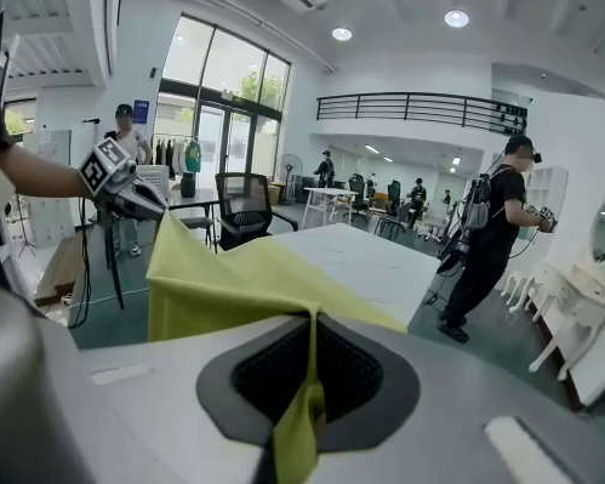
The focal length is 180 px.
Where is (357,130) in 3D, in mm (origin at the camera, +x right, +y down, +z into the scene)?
(1505, -3121, 4456)

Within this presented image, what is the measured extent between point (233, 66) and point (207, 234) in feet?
14.208

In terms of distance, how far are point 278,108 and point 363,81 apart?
2674mm

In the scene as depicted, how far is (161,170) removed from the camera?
1.195 meters

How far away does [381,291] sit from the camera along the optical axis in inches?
22.80

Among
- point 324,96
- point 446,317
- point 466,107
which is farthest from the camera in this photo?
point 324,96

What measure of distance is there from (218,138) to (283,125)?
194.1cm

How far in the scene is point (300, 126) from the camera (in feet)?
16.729

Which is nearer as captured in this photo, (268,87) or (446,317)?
(446,317)

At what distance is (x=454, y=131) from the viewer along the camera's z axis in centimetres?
290.6

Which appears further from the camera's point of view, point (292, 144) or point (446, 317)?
point (292, 144)

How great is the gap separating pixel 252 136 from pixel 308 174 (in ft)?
7.532

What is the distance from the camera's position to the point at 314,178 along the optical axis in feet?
18.246

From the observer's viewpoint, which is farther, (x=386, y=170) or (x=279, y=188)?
(x=386, y=170)

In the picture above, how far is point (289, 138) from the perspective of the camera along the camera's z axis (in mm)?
5026

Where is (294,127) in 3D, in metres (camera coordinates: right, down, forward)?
(-0.304, -3.453, 4.981)

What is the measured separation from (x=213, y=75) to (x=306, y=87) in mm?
2821

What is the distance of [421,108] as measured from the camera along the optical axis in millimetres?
3354

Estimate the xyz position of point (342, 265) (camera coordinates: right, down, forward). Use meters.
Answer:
(0.160, 0.094, 0.728)

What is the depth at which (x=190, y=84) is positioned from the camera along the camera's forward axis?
113.43 inches

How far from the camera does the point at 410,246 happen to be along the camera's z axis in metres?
3.084

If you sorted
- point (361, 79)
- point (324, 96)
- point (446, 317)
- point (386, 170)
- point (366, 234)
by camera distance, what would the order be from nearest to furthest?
point (366, 234) < point (446, 317) < point (361, 79) < point (324, 96) < point (386, 170)

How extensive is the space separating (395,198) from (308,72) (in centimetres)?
478.8
